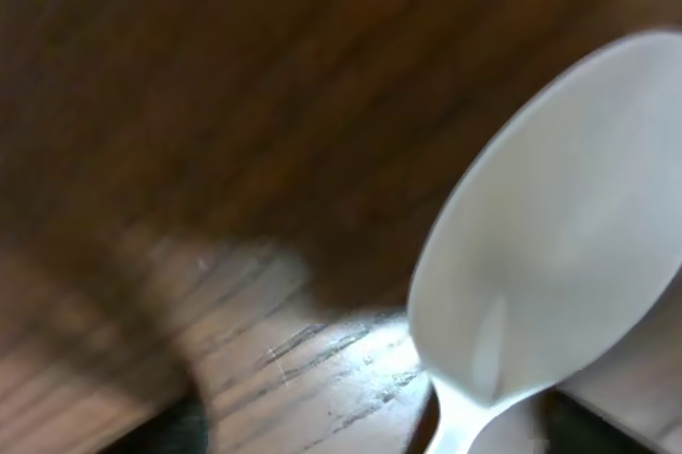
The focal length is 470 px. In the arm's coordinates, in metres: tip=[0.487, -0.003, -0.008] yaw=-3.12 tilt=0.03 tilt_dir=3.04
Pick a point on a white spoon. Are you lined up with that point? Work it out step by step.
White spoon: at (575, 211)
Where the gripper would land: (365, 426)
Gap right in the picture ~ 0.032 m
Gap up in the picture ~ 0.047 m
Picture right, in the arm's axes = (cos(yaw), sin(yaw)) = (cos(-3.12), sin(-3.12)) = (-1.000, -0.022)
Picture up, in the arm's axes = (-sin(yaw), cos(yaw)) = (0.022, -1.000)
Move = gap right * picture right + gap up * picture up = 0.032 * (-1.000, -0.022) + 0.047 * (0.022, -1.000) = (-0.031, -0.048) m
Goal = tip + move = (0.487, -0.003) + (-0.031, -0.048) = (0.456, -0.051) m
Length of the move = sqrt((-0.031)**2 + (-0.048)**2) = 0.057 m
Lined up (within 0.02 m)? 0.057 >= 0.02, so no
